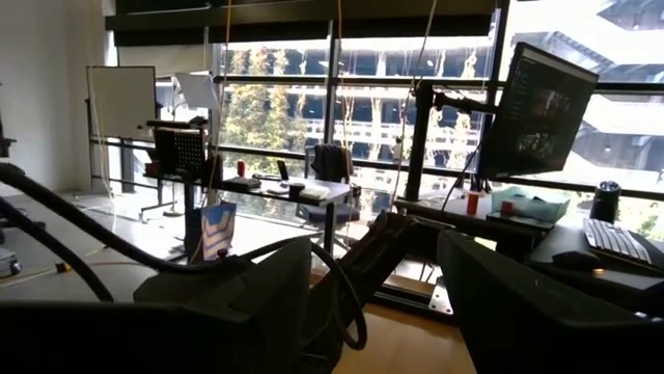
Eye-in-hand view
estimated 3D distance, the point at 178,126 to the point at 414,21: 2.2 metres
the point at 297,107 / the point at 148,56 distance: 2.1 metres
the point at 148,56 vs the point at 306,339 farther: The point at 148,56
camera range gap the point at 189,37 over the point at 178,126: 1.5 metres
the point at 189,37 to the point at 190,165 straight line: 2.3 metres
